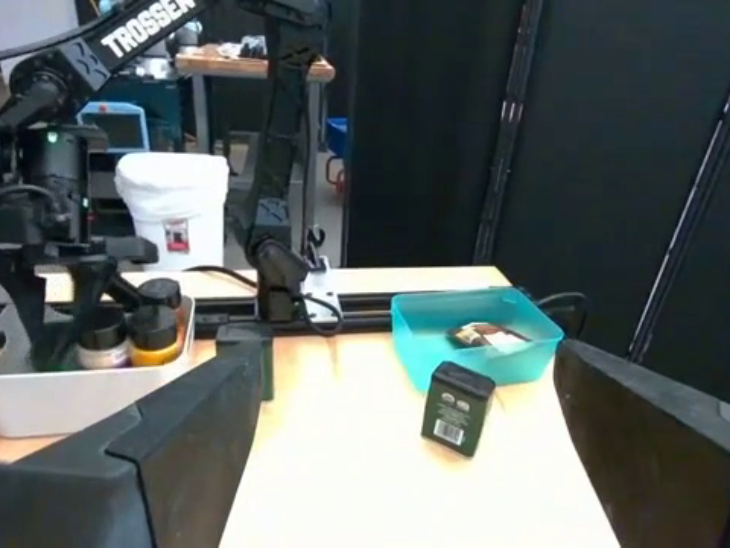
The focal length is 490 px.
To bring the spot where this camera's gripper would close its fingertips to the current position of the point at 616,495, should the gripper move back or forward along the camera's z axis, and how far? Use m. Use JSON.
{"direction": "back", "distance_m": 0.025}

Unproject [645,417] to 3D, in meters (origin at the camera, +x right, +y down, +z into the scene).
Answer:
(0.044, 0.023, 0.077)

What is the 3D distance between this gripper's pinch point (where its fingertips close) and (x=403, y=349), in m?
0.478

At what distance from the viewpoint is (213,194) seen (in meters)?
2.000

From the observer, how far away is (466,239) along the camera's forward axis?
4.588 ft

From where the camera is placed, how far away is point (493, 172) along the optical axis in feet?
4.239

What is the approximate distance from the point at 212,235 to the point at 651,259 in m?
1.626

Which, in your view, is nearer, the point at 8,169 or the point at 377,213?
the point at 8,169

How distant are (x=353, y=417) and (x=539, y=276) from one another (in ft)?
3.395

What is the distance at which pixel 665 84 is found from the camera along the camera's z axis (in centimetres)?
117.4

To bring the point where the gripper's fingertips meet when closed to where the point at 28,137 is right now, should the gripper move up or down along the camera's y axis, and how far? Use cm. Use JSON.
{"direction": "up", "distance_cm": 14.5}

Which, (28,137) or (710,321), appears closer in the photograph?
(28,137)

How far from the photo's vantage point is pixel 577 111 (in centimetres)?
120.7

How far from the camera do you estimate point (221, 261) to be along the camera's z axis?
217.1 centimetres

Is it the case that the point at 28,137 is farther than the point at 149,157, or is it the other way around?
the point at 149,157

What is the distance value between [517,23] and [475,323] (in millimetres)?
828

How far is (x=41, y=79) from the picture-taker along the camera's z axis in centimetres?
43.0

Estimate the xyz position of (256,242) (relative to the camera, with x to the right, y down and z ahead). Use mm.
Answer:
(-129, -37, 582)

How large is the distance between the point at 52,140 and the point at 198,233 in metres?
1.642

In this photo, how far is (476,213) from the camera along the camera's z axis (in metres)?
1.357

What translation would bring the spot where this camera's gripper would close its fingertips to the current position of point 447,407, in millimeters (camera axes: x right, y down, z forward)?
(70, 109, 365)

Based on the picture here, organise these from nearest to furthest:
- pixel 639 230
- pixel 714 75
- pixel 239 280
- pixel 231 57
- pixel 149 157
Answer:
pixel 239 280 < pixel 714 75 < pixel 639 230 < pixel 149 157 < pixel 231 57

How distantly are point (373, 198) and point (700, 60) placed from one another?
86.8 centimetres

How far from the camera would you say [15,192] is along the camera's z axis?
0.400 m

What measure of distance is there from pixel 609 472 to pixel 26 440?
536 millimetres

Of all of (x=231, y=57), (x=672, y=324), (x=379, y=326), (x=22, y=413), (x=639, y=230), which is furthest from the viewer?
(x=231, y=57)

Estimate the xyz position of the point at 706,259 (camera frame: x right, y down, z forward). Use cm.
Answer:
(98.1, -4.1, 140.5)
